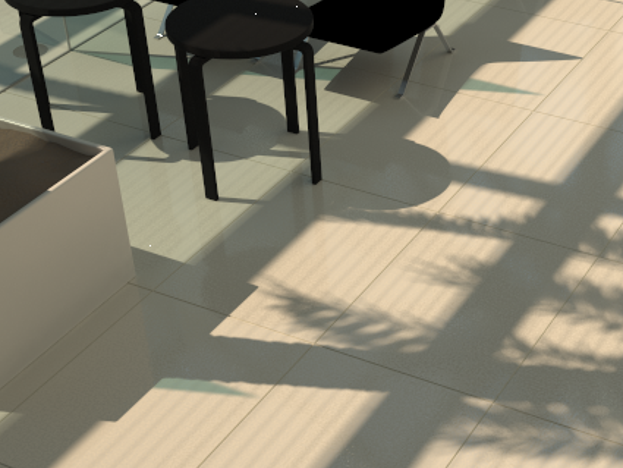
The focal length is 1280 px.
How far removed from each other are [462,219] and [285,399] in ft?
4.89

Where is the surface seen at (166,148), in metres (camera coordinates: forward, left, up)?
(6.74, 0.73, 0.42)

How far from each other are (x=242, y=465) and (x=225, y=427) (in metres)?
0.23

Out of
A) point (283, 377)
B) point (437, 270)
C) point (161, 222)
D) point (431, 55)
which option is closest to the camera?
point (283, 377)

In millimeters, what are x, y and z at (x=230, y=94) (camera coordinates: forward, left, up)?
(7202, 428, 752)

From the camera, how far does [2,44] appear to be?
726 cm

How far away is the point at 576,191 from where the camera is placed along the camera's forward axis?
6198mm

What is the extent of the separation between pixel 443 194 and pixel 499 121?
2.61ft

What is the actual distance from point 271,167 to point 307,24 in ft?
2.63

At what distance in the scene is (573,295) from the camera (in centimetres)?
549

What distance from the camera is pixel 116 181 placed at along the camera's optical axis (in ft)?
18.1

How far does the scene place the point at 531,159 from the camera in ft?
21.2

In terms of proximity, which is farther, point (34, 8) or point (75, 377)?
point (34, 8)

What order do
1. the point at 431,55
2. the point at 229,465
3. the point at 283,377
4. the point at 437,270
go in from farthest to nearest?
the point at 431,55 > the point at 437,270 > the point at 283,377 > the point at 229,465

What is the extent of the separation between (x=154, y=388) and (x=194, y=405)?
0.66 ft

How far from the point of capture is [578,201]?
20.1 ft

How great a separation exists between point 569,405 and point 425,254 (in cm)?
119

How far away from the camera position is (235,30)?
6.05 metres

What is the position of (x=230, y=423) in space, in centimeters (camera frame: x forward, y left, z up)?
(494, 31, -73)

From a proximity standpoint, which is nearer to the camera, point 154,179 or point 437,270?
point 437,270

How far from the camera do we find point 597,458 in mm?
4635

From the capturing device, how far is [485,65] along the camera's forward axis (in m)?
7.37

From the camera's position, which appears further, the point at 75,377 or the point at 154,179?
the point at 154,179
